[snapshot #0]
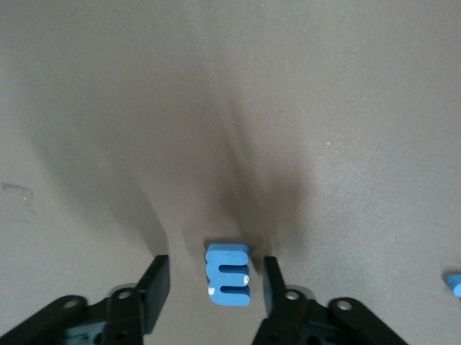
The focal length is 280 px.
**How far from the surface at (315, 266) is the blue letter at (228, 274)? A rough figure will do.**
49 millimeters.

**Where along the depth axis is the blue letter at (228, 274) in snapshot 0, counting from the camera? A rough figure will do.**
156 millimeters.

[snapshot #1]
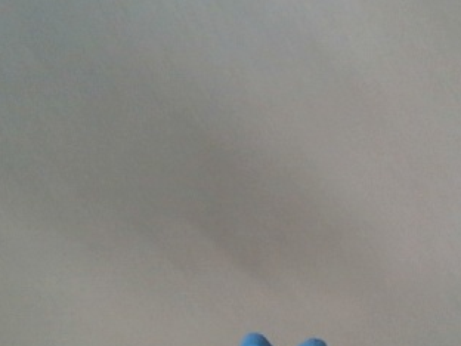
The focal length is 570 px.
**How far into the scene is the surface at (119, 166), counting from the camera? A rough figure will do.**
257 millimeters.

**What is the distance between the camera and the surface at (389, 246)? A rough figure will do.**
224 millimeters.

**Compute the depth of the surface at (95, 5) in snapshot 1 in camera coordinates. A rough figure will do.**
256 millimeters.

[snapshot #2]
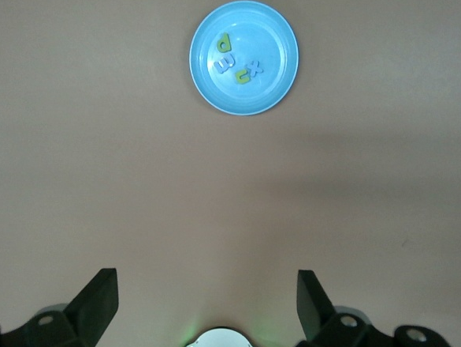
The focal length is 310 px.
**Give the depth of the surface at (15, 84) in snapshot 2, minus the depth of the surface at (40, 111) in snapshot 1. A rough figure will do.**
335 millimeters.

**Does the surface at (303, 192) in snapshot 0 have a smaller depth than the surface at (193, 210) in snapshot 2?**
Yep.

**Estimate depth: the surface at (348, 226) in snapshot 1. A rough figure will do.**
229 millimeters.

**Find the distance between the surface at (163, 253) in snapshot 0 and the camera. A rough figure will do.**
165 millimeters.

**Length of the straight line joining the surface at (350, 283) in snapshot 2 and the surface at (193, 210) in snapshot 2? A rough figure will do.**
392 millimeters.

